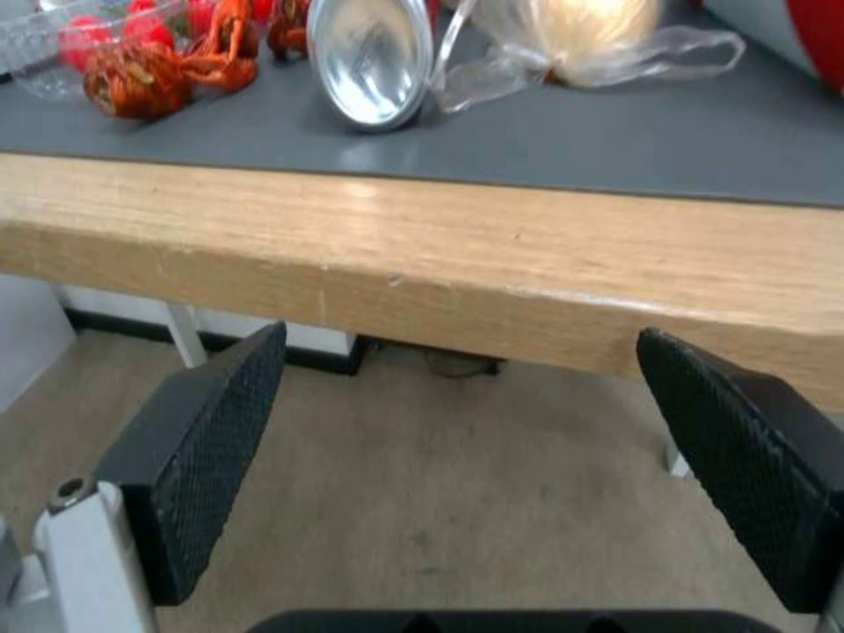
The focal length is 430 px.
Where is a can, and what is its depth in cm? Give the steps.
Location: (370, 47)
Edge pixels: (311, 65), (432, 65)
Apparent size = 432 − 311 = 121 px
True size ≈ 5.7 cm
Depth = focal length × true size ÷ apparent size = 430 × 5.7 ÷ 121 = 20.3 cm
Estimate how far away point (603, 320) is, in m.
0.131
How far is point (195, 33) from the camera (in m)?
0.281
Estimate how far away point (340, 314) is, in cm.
15.9
